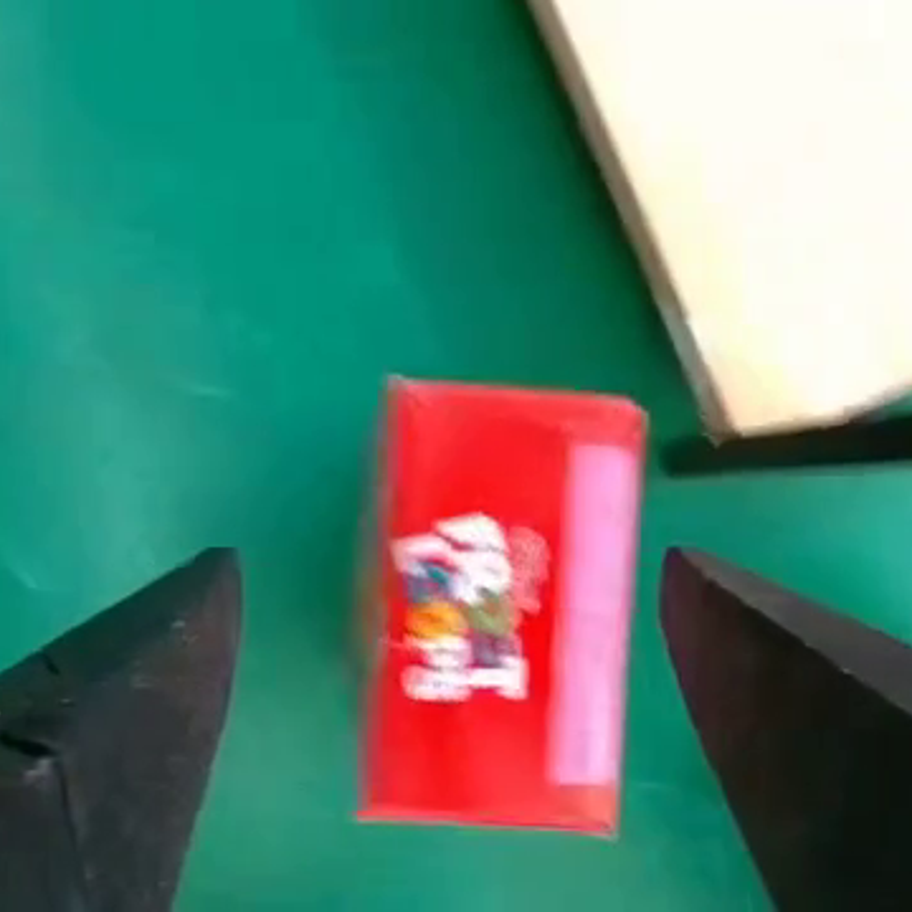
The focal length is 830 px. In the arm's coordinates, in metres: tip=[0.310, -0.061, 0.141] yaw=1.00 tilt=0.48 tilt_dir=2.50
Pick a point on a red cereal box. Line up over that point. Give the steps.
Red cereal box: at (502, 599)
Going straight down, the gripper lands at: (454, 583)
Gap right in the picture ~ 0.007 m
Gap up in the picture ~ -0.002 m
Picture right, in the arm's axes = (cos(yaw), sin(yaw)) = (cos(1.00), sin(1.00)) = (0.540, 0.841)
Picture up, in the arm's axes = (-sin(yaw), cos(yaw)) = (-0.841, 0.540)
Move = gap right * picture right + gap up * picture up = 0.007 * (0.540, 0.841) + (-0.002) * (-0.841, 0.540) = (0.005, 0.005) m
Goal = tip + move = (0.310, -0.061) + (0.005, 0.005) = (0.315, -0.056) m
Length of the move = sqrt(0.005**2 + 0.005**2) = 0.007 m
Lined up to begin with (within 0.02 m)? 0.007 < 0.02, so yes
